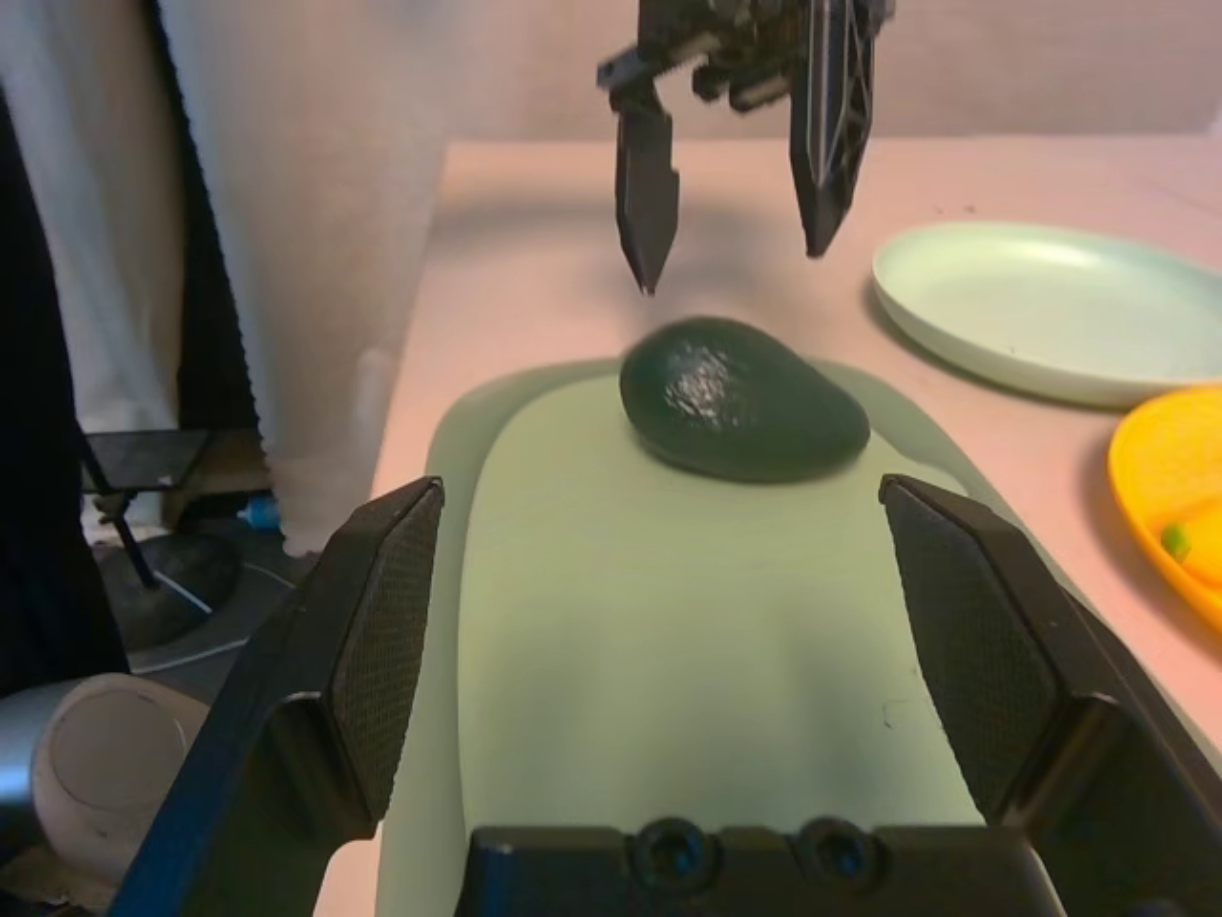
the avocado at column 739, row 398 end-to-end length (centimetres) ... 10
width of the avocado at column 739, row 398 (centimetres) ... 6
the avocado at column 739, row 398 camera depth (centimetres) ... 27
